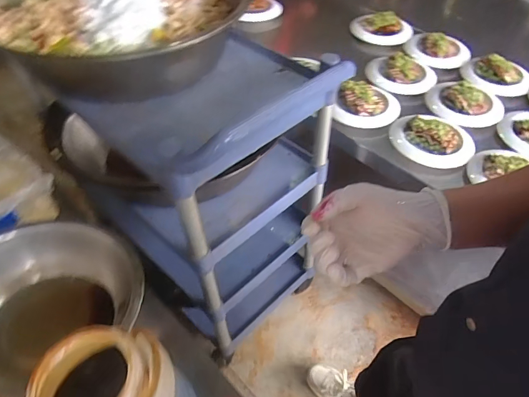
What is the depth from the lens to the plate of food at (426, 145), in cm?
116.7
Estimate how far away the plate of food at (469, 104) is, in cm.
129.9
